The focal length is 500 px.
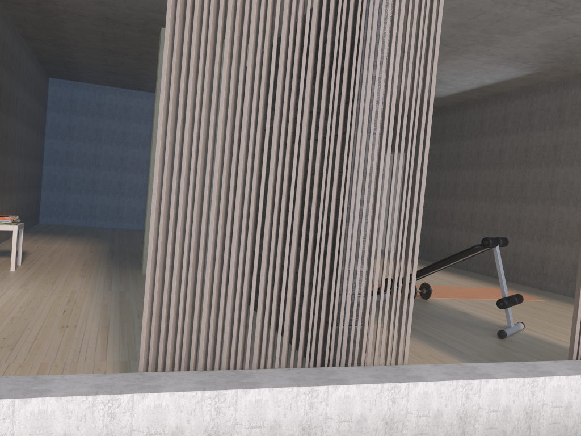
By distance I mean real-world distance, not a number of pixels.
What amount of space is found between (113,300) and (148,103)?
700 centimetres

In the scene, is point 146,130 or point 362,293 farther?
point 146,130

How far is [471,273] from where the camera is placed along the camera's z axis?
7730 millimetres

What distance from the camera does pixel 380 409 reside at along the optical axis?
6.14 feet

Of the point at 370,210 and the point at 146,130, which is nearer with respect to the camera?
the point at 370,210

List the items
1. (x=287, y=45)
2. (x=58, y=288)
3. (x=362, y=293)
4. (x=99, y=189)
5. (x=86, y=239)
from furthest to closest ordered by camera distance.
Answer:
(x=99, y=189)
(x=86, y=239)
(x=58, y=288)
(x=362, y=293)
(x=287, y=45)

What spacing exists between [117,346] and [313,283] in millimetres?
1434

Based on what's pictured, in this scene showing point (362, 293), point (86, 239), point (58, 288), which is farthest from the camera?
point (86, 239)

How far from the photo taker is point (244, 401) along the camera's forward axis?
1698mm

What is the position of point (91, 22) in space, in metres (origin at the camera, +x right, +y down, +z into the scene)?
(-2.35, -2.31, 5.94)

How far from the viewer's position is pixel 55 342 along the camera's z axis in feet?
9.17

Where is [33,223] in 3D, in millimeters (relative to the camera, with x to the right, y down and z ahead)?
(-4591, 107, 8998)

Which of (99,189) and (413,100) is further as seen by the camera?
(99,189)

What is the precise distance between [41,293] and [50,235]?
4326 millimetres

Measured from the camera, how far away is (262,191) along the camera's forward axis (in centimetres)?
188

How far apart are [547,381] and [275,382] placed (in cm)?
120

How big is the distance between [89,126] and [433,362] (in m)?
8.67

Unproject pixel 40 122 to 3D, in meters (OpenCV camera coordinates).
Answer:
(-4.40, -1.68, 8.84)

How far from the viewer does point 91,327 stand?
10.3ft

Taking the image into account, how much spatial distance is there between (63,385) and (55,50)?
7.12 m

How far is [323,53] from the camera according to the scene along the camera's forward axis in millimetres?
2984

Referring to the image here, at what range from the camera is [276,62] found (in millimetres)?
3913

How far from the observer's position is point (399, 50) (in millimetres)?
2030
